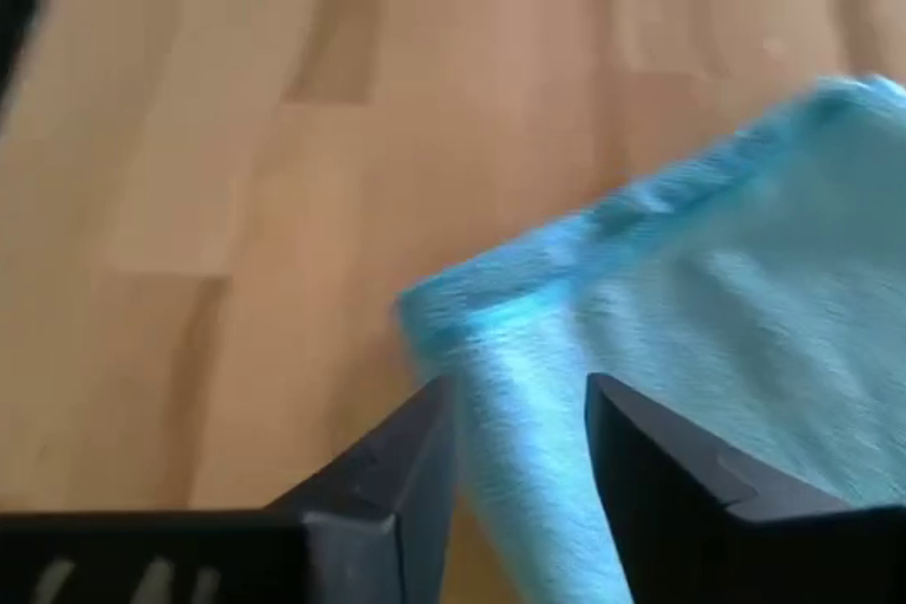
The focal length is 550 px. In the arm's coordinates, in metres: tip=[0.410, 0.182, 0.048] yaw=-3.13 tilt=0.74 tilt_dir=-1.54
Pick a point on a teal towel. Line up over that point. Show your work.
Teal towel: pixel (774, 284)
Spot straight below the gripper: (511, 433)
Gap right in the image ≈ 0.089 m
Gap up in the image ≈ 0.049 m
Image right, in the arm's axes = (cos(yaw), sin(yaw)) = (cos(-3.13), sin(-3.13)) = (-1.000, -0.012)
Image up, in the arm's axes = (-sin(yaw), cos(yaw)) = (0.012, -1.000)
Move = gap right × image right + gap up × image up = 0.089 × (-1.000, -0.012) + 0.049 × (0.012, -1.000) = (-0.088, -0.050) m
Goal = tip + move = (0.410, 0.182) + (-0.088, -0.050) = (0.322, 0.132) m
Distance to move = √((-0.088)² + (-0.050)²) = 0.101 m
Lined up before moving (within 0.02 m)? 0.101 ≥ 0.02, so no
